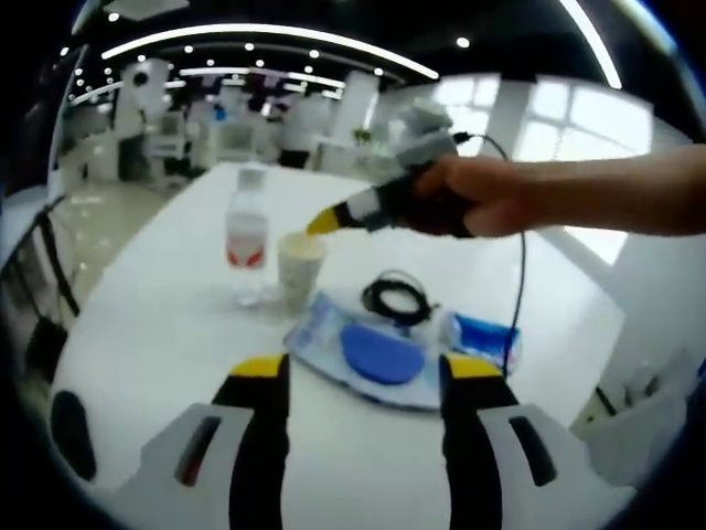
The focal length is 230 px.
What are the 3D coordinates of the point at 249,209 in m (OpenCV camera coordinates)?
(-0.119, -0.053, 0.225)

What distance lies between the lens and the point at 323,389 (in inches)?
8.50

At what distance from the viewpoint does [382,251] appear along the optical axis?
520 millimetres

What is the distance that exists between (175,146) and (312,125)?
1.60 m

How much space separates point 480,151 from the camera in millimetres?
2787

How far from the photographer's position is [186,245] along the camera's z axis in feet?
1.10

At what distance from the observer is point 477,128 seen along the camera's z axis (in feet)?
9.25

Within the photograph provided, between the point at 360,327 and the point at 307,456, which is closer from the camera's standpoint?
the point at 307,456

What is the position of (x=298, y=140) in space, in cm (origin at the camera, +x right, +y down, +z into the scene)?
(-70.3, -130.8, 228.5)

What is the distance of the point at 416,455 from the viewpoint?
0.550 ft

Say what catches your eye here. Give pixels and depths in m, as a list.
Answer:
- blue packet (483, 335): 0.313 m

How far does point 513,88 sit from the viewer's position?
2.06 meters

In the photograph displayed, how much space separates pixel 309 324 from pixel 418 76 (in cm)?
593.9

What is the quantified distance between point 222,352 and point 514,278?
75.0 cm

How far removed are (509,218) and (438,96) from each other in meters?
4.88

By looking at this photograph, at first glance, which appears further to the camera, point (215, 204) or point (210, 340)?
point (215, 204)

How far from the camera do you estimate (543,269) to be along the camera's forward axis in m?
0.83

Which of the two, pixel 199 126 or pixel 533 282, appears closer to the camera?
pixel 533 282
